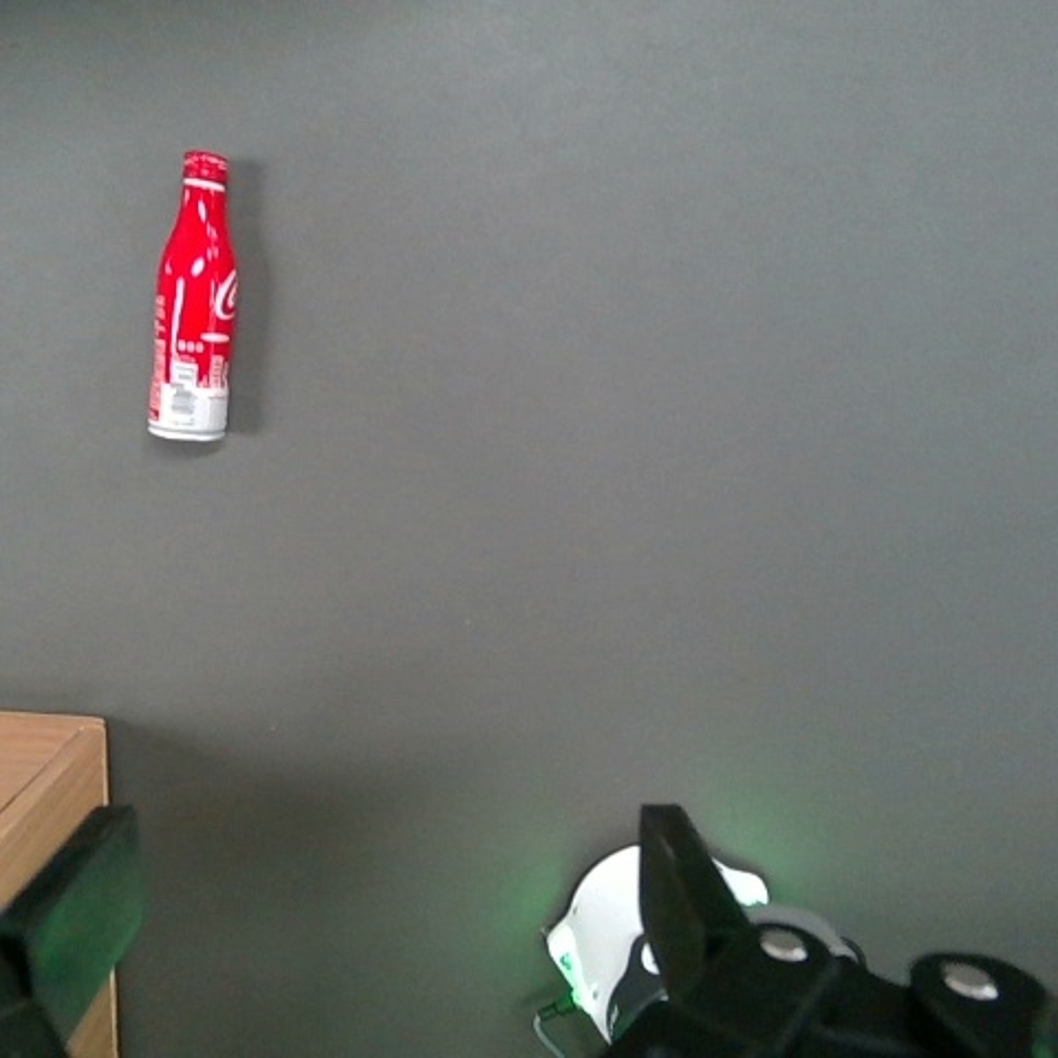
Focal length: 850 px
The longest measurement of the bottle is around 19 cm.
